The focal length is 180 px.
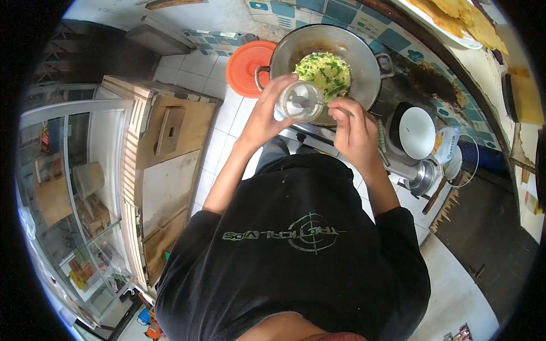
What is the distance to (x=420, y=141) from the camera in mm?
569

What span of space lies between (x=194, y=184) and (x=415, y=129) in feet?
5.163

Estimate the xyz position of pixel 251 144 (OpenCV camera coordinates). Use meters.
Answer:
(-0.060, -0.048, 0.326)

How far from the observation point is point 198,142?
1.150 meters

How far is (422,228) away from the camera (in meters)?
1.381

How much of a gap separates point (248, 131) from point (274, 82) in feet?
0.339

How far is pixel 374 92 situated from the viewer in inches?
19.08

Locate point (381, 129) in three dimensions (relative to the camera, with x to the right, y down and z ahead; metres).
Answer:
(0.370, -0.153, 0.572)

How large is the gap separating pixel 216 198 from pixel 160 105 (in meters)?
0.603

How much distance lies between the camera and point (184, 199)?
1.266 meters

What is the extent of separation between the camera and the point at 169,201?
1029 mm

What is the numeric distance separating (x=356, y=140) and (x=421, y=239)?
6.557 feet

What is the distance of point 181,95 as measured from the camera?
74.1 centimetres

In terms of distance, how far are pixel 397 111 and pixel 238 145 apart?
2.228 ft

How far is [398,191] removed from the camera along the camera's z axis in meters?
1.515

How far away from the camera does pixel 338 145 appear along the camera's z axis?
0.812 ft

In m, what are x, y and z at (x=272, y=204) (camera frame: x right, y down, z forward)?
(-0.020, 0.062, 0.310)

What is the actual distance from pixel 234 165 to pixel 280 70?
36.2cm
